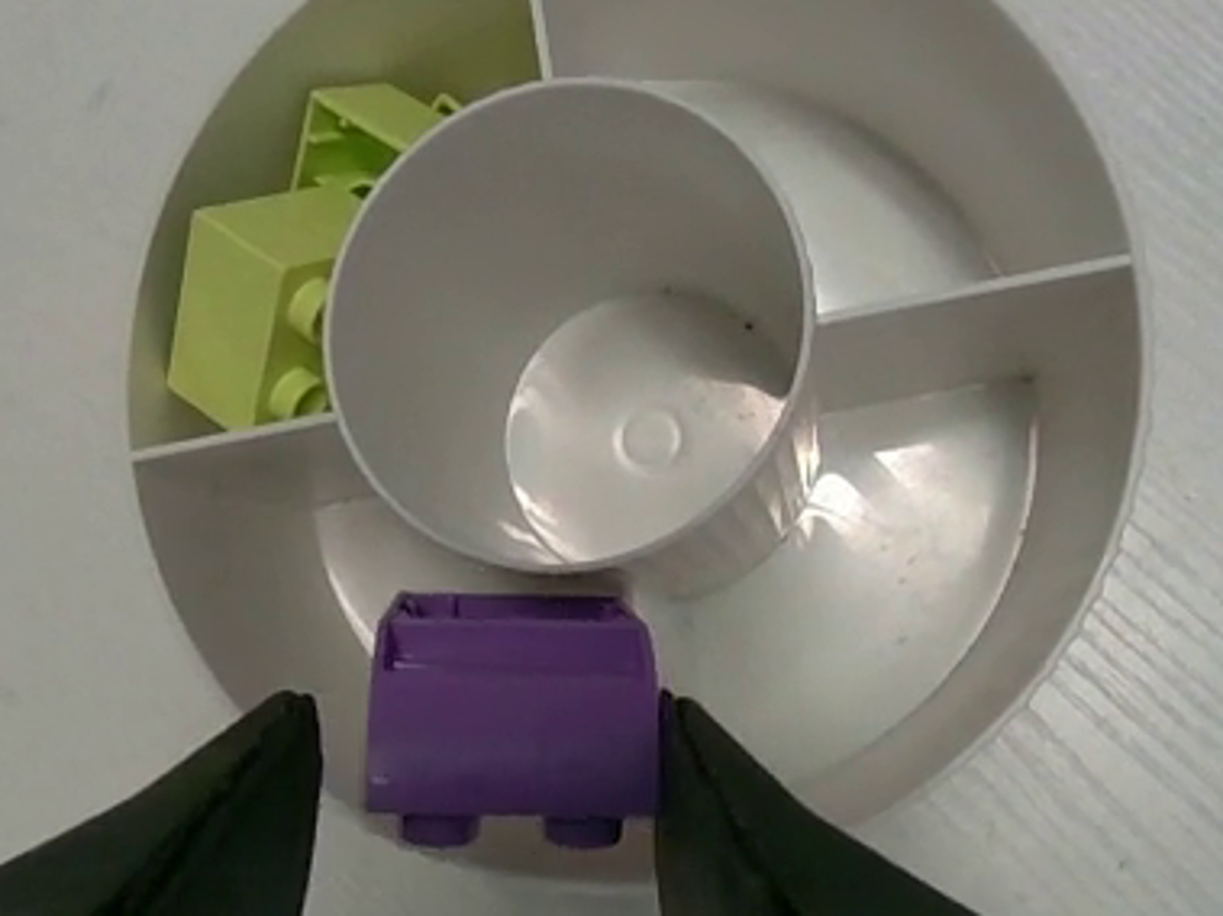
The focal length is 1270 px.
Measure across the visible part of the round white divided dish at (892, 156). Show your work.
True size ≈ 14.7 cm
Edge pixels: (133, 354), (1143, 354)
Size in the image = 1143 - 133 = 1010 px
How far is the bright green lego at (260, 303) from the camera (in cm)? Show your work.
True size ≈ 3.7 cm
Edge pixels: (241, 426), (278, 194)
Size in the image = √((278 - 241)² + (426 - 194)²) = 235 px
Depth = focal length · true size / size in the image = 1270 · 3.7 / 235 = 20.0 cm
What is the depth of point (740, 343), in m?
0.241
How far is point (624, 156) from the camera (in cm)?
16.4
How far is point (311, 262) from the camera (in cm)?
18.7
